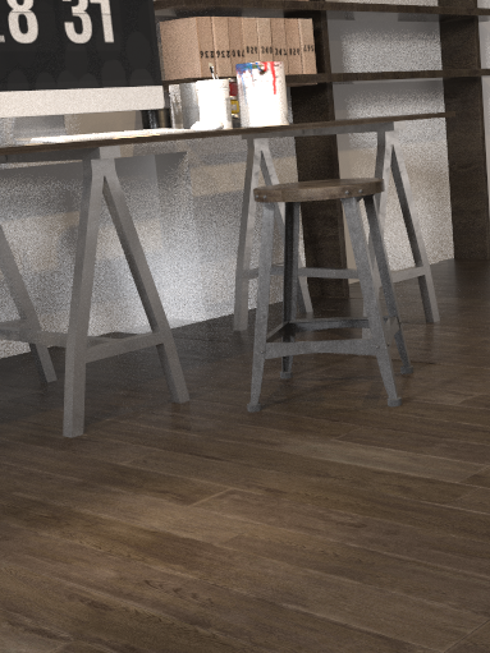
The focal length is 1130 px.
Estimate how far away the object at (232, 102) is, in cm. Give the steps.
Opposite edges: (231, 77), (235, 128)
Real size ≈ 15.1 cm
Size in pixels = sqrt((235 - 231)^2 + (128 - 77)^2) = 51 px
Distance = focal length * real size / size in pixels = 1130 * 15.1 / 51 = 334.6 cm
